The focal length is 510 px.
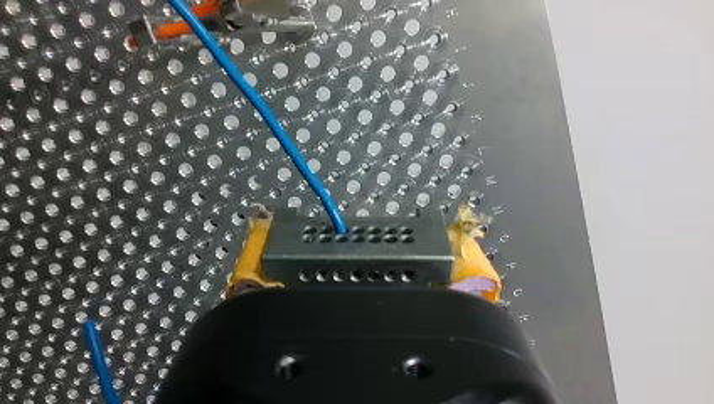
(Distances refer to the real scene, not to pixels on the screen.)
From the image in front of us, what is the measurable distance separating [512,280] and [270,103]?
20.8cm

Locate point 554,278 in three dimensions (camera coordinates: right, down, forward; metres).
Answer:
(0.139, 0.044, 0.361)

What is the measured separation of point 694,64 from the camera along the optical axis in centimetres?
31.6

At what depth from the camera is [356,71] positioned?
0.298 m

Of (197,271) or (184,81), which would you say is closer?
(184,81)

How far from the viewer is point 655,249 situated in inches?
13.94

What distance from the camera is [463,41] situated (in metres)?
0.305

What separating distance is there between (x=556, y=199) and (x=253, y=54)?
0.215 meters

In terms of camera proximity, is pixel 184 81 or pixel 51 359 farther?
pixel 51 359

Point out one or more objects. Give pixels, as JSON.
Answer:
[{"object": "blue cable", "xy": [271, 127]}, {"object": "black connector", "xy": [354, 248]}]

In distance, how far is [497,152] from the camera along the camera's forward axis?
32.6cm

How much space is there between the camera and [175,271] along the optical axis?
0.348 meters

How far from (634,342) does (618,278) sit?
0.057 meters

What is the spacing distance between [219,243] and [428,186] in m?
0.143

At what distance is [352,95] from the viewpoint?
0.303m

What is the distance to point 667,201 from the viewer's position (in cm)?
34.3

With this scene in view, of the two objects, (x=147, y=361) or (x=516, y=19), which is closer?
(x=516, y=19)

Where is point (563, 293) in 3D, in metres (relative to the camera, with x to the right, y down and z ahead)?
(0.146, 0.056, 0.365)
